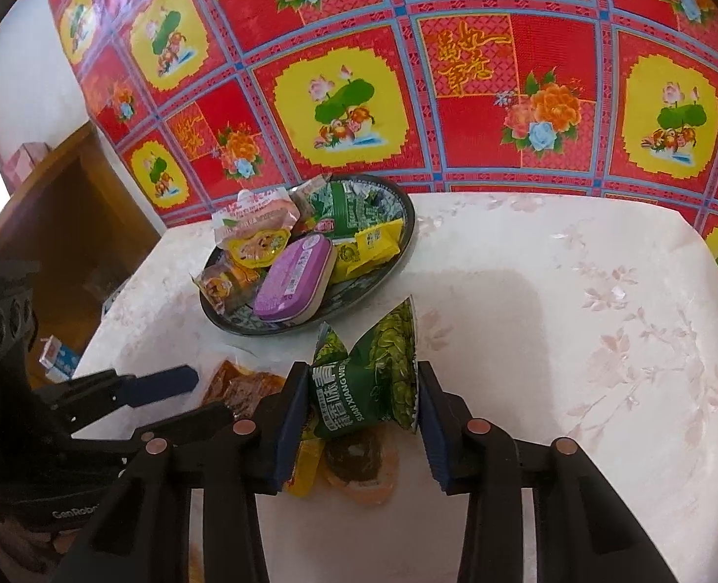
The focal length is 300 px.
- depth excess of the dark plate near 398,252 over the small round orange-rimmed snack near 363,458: 42 millimetres.
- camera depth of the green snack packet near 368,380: 103 millimetres.
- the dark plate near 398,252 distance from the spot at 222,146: 249 millimetres.
